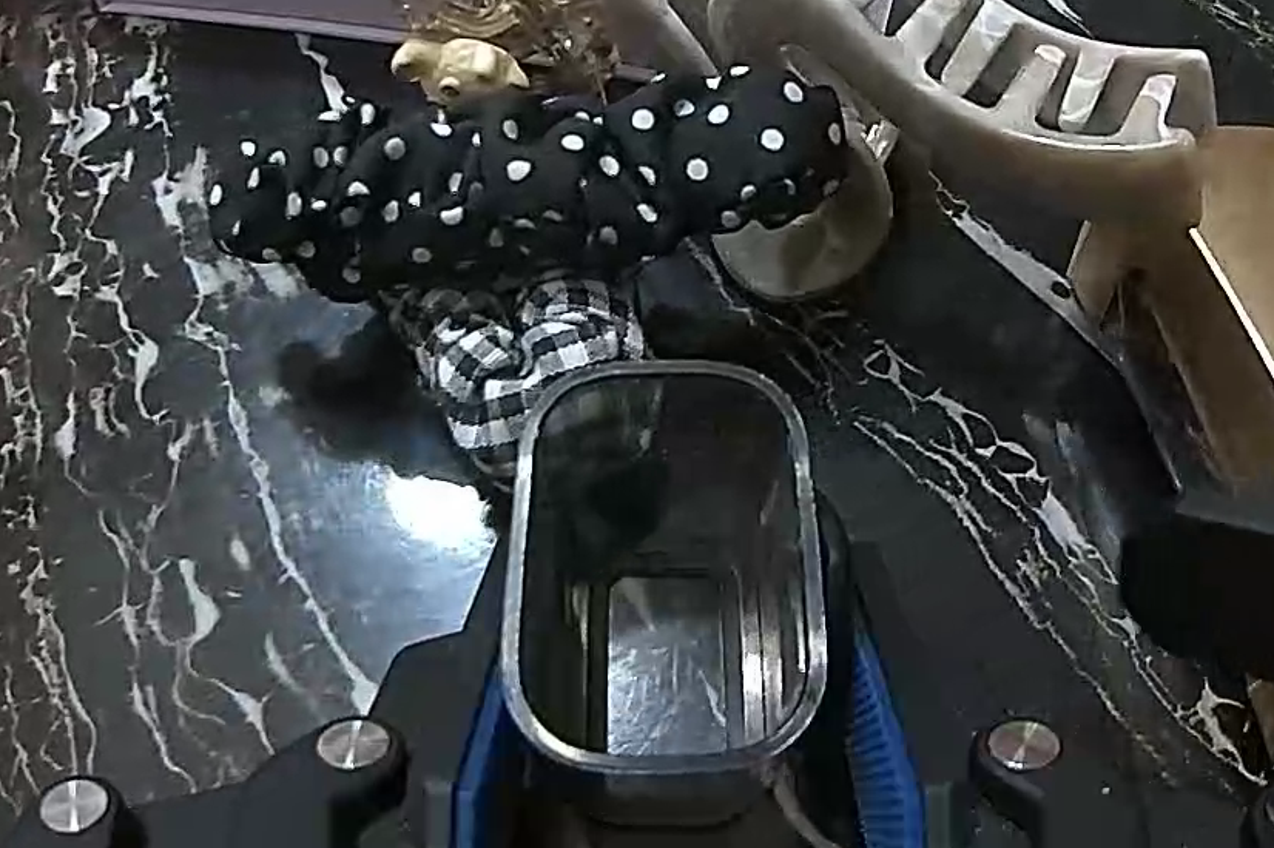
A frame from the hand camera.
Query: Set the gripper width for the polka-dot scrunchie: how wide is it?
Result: 2.6 centimetres
